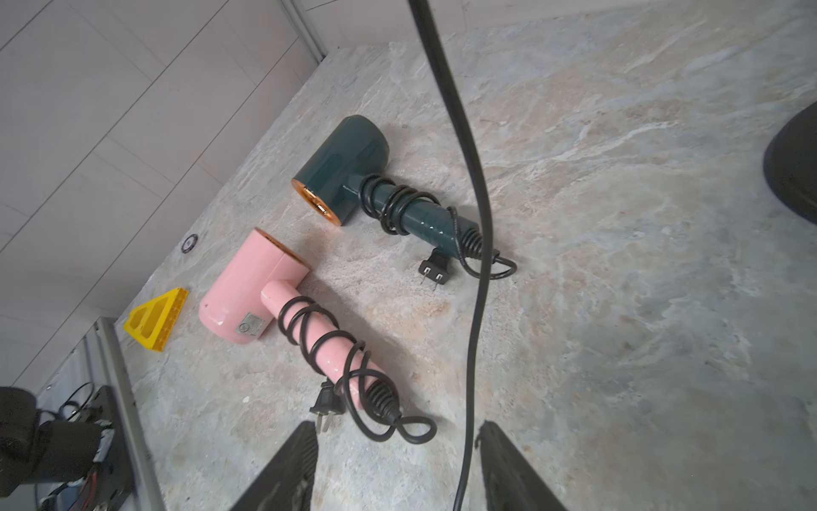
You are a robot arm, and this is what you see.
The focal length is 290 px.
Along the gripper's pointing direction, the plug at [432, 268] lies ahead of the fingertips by 17.8 cm.
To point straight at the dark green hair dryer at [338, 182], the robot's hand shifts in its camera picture up.
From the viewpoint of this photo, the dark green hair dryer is 33.4 cm away.
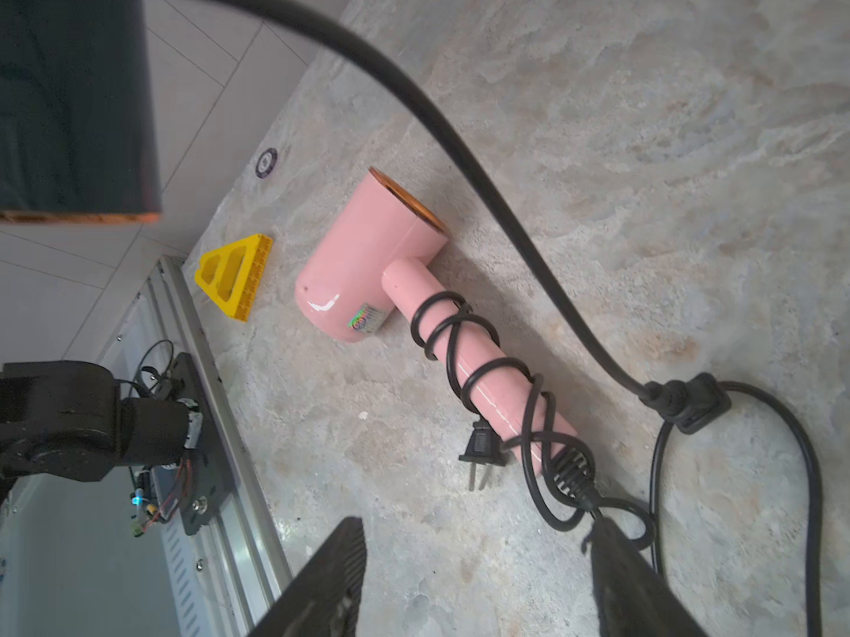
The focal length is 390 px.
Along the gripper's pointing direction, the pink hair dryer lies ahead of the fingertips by 19.8 cm.
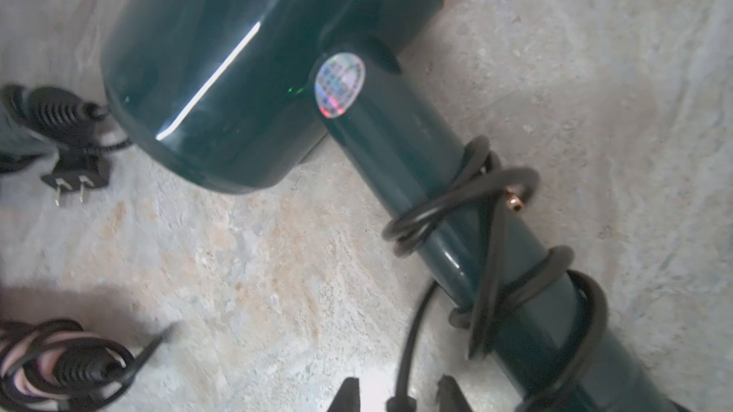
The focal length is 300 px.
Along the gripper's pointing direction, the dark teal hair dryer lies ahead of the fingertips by 3.9 cm.
